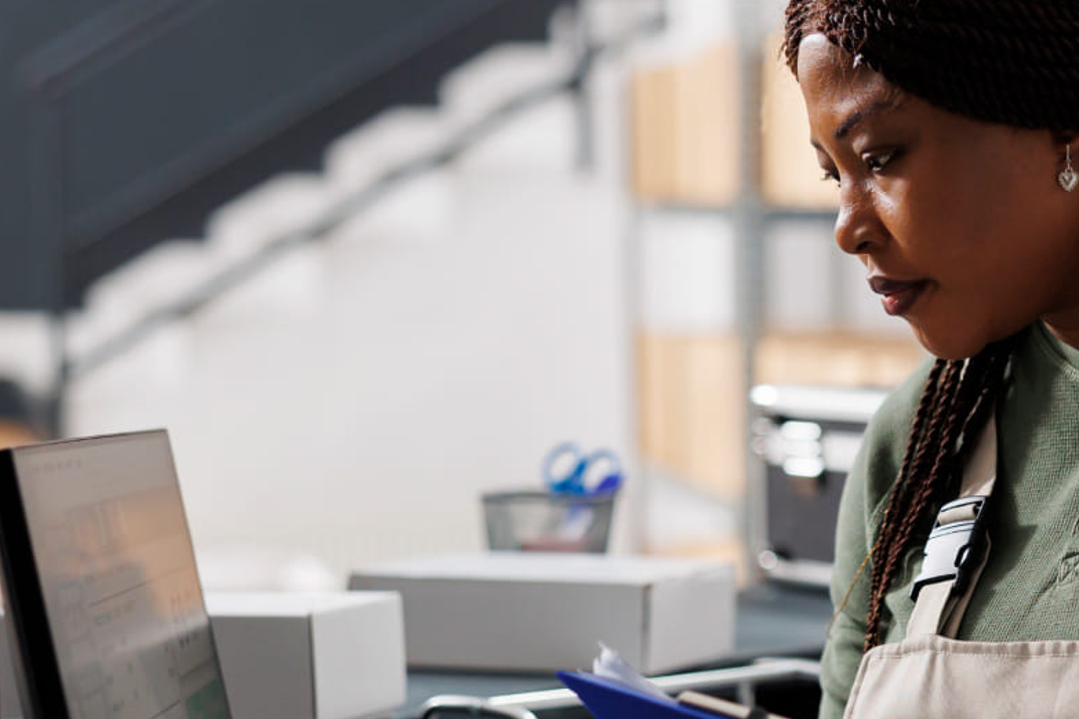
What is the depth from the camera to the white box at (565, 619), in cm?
180.9
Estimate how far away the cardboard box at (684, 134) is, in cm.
476.6
